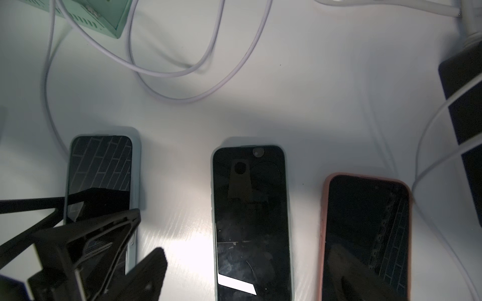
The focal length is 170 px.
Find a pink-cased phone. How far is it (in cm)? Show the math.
Location: (365, 240)
Opposite edges: (320, 237), (411, 238)
Size in pixels = sqrt((411 - 320)^2 + (238 - 237)^2) = 91 px
Physical size ≈ 8.0 cm
Depth = focal length * physical size / size in pixels = 170 * 8.0 / 91 = 14.9 cm
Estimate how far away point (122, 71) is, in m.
0.200
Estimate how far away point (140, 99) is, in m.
0.195
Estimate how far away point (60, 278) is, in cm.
10.4
